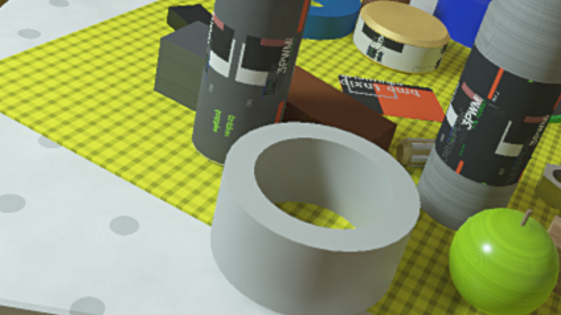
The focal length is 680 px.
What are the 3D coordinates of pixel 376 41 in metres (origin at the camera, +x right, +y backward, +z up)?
(0.083, -0.581, 0.101)

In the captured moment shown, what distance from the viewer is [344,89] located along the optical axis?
21.44 inches

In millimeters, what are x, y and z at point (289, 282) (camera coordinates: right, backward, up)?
(5, -335, -60)

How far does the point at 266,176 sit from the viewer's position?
15.54 inches

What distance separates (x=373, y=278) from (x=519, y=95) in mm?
131

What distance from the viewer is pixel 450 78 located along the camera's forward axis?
0.604 metres

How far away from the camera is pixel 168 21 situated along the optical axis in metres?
0.569

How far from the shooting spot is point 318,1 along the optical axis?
677mm

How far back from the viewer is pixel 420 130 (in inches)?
20.44

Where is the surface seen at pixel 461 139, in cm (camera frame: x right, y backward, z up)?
(10.8, -39.9, 1.1)

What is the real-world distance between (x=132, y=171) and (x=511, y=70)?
8.88 inches

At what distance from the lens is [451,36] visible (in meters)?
0.679

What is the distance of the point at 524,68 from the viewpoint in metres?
0.358

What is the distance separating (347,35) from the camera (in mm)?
629
